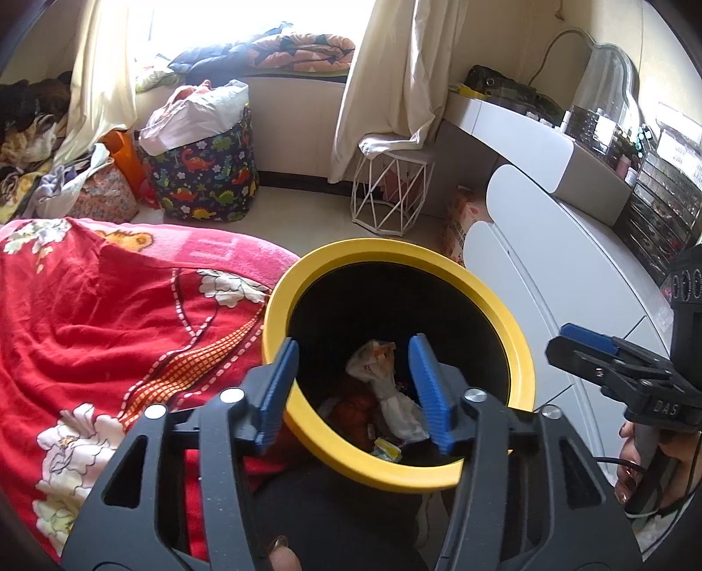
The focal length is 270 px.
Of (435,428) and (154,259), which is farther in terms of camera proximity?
(154,259)

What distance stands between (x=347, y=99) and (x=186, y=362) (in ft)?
3.805

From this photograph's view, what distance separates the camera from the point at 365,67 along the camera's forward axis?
0.881 m

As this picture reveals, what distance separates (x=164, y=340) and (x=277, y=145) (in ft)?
4.374

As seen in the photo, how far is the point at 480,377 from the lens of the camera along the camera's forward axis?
28.4 centimetres

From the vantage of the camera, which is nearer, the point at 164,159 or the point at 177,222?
the point at 164,159

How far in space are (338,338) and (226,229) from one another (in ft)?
3.295

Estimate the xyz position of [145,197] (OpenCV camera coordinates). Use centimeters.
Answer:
(-117.6, -46.9, 116.7)

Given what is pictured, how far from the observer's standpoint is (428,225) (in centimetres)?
139.8

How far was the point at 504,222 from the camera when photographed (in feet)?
2.059

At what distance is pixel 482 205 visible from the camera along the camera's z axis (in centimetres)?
103.4

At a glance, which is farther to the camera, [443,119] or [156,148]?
[443,119]

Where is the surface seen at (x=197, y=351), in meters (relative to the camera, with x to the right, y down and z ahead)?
(-0.130, 0.061, 0.198)

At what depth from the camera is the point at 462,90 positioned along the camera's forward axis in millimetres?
921

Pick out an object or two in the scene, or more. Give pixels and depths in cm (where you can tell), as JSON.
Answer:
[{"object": "yellow wrapper", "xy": [386, 450], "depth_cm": 29.4}, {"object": "red flowered blanket", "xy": [110, 334]}, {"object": "dinosaur-print basket", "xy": [206, 176], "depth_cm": 93.8}, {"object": "white wire stool", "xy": [391, 193]}]

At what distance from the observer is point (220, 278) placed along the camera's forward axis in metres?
0.257

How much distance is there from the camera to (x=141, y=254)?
0.233 metres

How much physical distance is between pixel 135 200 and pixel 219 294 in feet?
4.598
